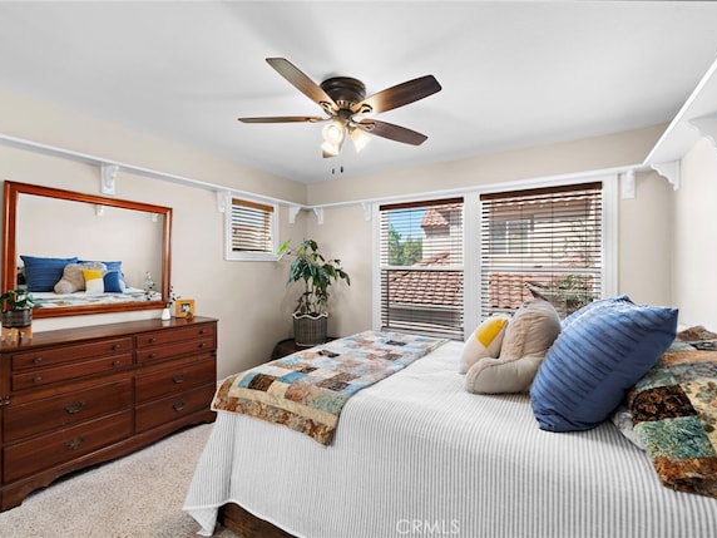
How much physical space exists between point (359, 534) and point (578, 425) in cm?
91

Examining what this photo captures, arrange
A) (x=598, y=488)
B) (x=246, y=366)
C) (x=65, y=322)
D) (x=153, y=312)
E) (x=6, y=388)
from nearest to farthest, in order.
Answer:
1. (x=598, y=488)
2. (x=6, y=388)
3. (x=65, y=322)
4. (x=153, y=312)
5. (x=246, y=366)

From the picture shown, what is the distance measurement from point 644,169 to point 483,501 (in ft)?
9.32

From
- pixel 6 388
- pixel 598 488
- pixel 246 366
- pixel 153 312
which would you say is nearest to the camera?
pixel 598 488

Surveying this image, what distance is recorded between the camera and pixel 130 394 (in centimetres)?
242

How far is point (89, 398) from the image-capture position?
222 centimetres

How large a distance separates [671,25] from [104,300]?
3762 mm

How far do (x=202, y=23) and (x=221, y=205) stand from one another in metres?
2.04

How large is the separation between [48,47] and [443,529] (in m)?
2.85

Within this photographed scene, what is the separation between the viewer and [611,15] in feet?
5.14

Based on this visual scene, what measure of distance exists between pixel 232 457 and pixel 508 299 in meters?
2.64

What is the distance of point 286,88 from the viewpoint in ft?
7.08

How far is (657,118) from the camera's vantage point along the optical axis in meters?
2.60

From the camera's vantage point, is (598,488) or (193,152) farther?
(193,152)

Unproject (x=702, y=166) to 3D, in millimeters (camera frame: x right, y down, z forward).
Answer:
(1980, -593, 2062)

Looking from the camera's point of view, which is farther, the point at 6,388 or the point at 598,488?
the point at 6,388

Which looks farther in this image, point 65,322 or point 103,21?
point 65,322

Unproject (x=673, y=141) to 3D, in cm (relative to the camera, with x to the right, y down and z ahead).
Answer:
(185, -75, 210)

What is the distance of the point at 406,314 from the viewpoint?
3.90m

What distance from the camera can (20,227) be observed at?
2.25 m

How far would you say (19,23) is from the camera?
162cm

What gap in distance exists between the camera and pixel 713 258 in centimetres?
192

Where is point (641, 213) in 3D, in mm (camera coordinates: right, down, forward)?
(2194, -430, 2775)
